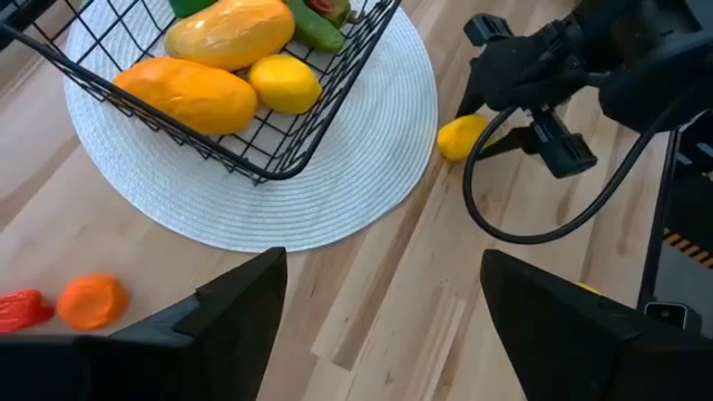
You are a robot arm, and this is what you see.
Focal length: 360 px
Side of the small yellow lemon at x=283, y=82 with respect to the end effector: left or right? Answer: Should be left.
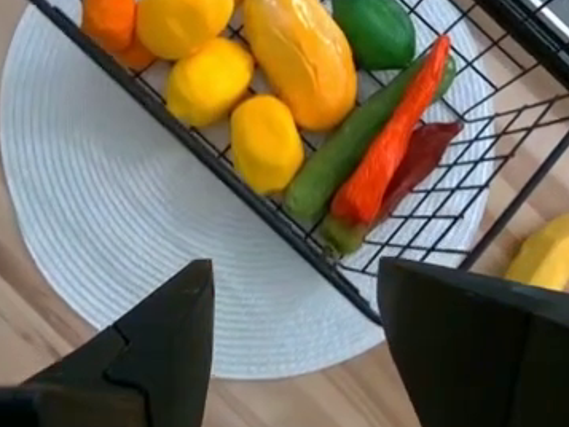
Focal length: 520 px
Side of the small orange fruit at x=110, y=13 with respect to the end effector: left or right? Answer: Should be left.
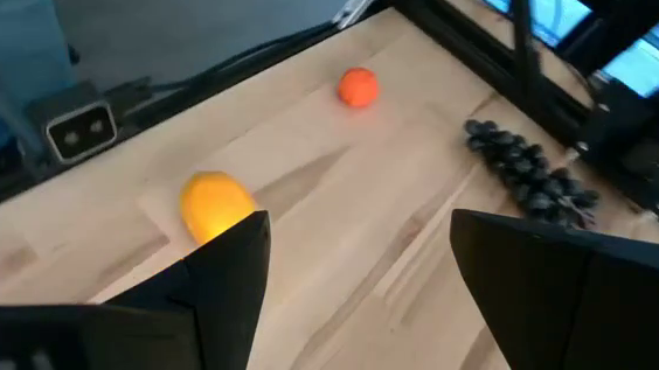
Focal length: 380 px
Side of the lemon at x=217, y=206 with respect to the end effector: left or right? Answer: Should be left.
